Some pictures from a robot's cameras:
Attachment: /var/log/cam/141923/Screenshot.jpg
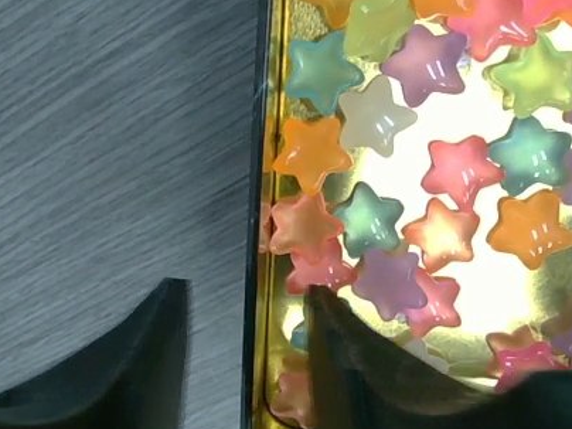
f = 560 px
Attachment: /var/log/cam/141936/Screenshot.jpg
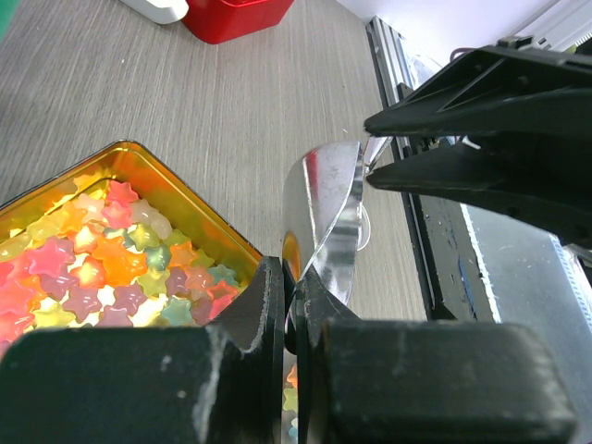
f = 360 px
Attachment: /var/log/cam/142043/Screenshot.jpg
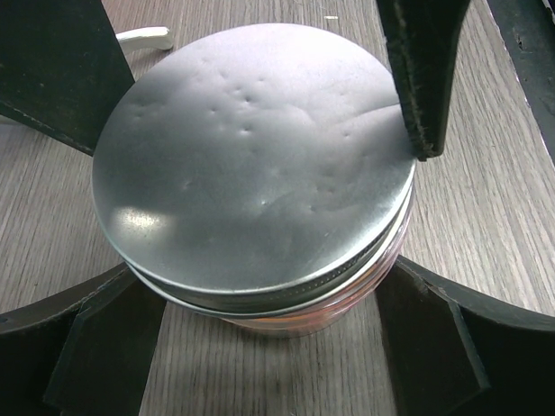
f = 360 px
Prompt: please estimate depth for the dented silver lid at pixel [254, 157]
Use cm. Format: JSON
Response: {"answer_cm": 8.4}

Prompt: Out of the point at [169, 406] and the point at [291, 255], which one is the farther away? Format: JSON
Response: {"answer": "point at [169, 406]"}

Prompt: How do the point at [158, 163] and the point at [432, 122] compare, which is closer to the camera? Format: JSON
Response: {"answer": "point at [432, 122]"}

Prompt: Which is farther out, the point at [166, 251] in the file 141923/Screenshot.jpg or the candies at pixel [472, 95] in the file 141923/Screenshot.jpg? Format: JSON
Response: {"answer": "point at [166, 251] in the file 141923/Screenshot.jpg"}

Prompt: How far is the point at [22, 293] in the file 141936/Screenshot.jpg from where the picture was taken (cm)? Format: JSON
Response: {"answer_cm": 19.9}

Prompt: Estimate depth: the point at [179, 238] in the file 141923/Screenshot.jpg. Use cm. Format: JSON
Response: {"answer_cm": 17.4}

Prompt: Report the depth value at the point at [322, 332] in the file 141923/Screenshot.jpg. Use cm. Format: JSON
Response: {"answer_cm": 11.0}

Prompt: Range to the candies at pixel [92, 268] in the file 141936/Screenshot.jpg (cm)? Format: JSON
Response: {"answer_cm": 22.7}

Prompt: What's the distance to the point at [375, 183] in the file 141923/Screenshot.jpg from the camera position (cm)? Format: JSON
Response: {"answer_cm": 15.3}

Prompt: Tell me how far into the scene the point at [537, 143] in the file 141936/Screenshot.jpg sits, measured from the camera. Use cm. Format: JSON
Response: {"answer_cm": 17.7}

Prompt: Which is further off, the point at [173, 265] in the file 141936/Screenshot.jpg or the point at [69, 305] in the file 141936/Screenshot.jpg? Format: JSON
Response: {"answer": "point at [173, 265] in the file 141936/Screenshot.jpg"}

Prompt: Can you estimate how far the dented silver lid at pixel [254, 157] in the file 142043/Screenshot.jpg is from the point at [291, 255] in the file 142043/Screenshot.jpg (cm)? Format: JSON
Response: {"answer_cm": 2.6}

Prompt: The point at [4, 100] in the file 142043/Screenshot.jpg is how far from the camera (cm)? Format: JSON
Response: {"answer_cm": 7.8}

